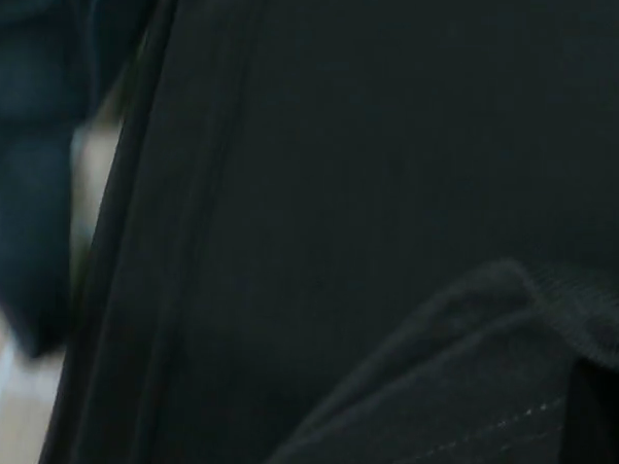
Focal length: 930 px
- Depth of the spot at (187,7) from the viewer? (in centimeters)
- 24.1 centimeters
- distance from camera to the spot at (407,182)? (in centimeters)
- 26.1 centimeters
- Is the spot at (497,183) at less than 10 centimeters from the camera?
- No
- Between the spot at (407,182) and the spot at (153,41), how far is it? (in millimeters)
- 80 millimeters
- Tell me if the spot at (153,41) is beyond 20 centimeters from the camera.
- Yes
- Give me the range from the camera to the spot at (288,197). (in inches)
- 9.8 inches
